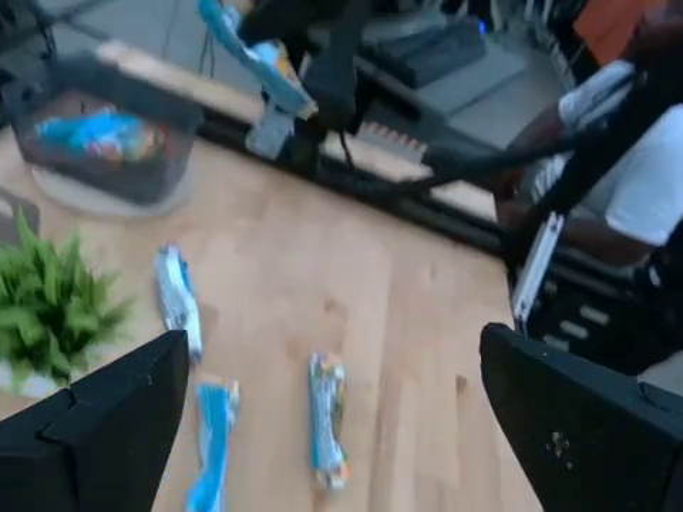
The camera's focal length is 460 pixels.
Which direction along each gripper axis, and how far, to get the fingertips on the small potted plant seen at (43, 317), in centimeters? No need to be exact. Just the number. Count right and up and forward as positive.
-17, -8, 17
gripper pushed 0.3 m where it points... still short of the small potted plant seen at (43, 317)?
No.
